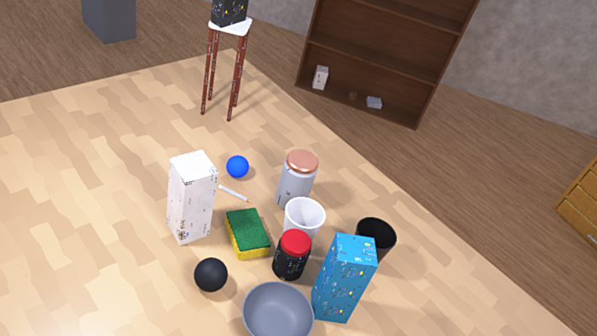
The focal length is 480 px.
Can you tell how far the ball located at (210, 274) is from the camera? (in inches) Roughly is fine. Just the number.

35

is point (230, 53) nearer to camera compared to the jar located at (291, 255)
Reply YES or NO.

NO

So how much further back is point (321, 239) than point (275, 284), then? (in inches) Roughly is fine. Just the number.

6

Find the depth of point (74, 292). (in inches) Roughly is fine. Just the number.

34

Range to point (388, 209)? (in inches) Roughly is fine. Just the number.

48

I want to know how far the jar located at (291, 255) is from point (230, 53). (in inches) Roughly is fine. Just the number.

36

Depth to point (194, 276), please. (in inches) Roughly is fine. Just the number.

36

